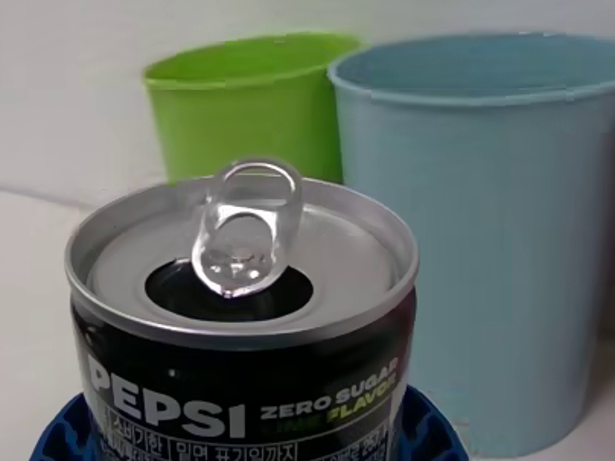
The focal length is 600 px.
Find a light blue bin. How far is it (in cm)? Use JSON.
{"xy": [495, 218], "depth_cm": 28.5}
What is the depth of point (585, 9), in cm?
37.6
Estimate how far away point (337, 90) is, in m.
0.319
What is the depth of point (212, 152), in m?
0.384
